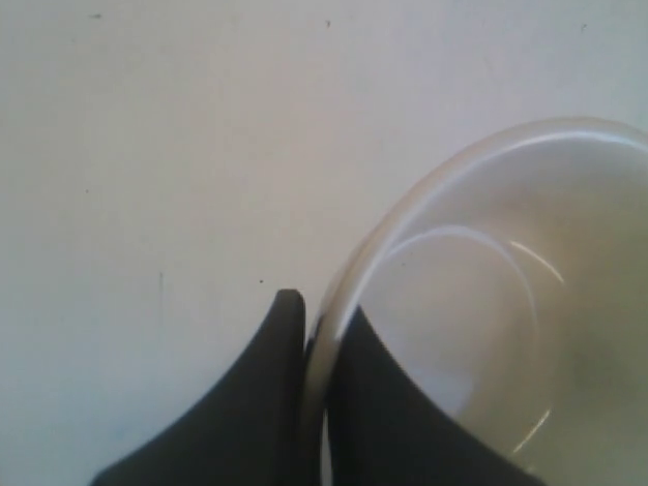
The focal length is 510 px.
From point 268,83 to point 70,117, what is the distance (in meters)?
0.06

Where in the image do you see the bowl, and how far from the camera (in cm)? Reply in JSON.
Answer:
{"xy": [508, 284], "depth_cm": 16.2}

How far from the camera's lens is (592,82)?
7.25 inches

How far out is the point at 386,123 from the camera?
0.17m

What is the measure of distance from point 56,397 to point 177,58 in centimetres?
11.1

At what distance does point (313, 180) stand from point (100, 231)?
6.8 cm

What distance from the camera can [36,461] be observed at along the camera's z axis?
0.532ft

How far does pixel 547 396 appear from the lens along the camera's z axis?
16.5 cm

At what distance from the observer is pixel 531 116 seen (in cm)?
18.1

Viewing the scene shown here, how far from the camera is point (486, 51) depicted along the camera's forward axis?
17.5 cm

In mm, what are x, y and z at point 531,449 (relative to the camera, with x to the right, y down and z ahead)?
(64, 63, 162)

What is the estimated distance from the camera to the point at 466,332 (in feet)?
0.53

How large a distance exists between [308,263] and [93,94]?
0.08 m

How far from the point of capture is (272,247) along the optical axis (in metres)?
0.17

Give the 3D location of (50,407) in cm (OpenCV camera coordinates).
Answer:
(-8.5, 5.1, 16.1)
